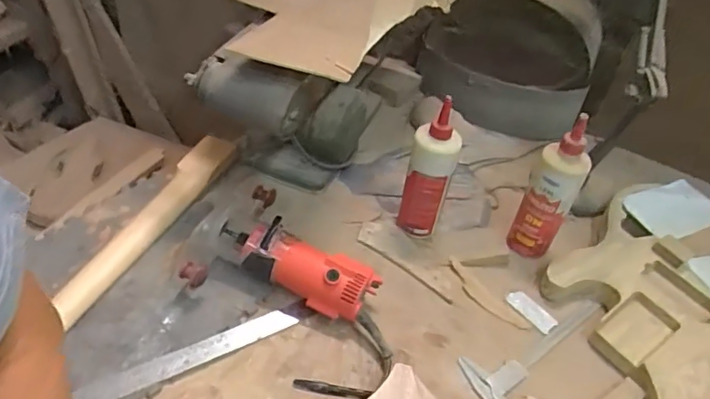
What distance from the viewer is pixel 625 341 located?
69.5 centimetres

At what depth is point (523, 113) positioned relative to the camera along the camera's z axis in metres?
1.01

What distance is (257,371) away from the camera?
65.3cm

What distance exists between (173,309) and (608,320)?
575 mm

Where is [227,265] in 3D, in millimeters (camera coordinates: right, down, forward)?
(-173, 90, 734)

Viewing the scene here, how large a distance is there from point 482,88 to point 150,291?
2.218 feet

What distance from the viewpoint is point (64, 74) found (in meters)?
1.56

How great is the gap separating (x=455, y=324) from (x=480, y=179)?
31.6 centimetres

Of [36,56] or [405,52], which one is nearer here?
[405,52]

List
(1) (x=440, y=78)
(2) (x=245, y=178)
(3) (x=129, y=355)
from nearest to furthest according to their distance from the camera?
(3) (x=129, y=355)
(2) (x=245, y=178)
(1) (x=440, y=78)

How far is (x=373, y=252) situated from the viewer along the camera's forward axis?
0.80 meters

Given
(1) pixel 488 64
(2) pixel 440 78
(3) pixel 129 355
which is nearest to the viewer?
(3) pixel 129 355

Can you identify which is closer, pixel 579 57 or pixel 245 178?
pixel 245 178

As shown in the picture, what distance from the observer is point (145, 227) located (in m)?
0.76

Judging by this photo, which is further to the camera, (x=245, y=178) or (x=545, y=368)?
(x=245, y=178)

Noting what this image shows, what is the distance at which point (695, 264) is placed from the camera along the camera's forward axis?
772 mm

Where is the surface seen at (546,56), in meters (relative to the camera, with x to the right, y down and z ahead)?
(0.394, -0.295, 1.105)

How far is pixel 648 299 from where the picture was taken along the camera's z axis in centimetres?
74.3

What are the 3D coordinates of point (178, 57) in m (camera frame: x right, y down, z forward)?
(-0.473, -0.379, 1.445)

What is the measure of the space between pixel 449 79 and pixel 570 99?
0.735 ft

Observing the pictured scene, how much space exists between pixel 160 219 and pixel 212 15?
2.446 feet

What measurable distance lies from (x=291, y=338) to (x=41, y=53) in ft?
4.33

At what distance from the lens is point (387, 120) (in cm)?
103.9
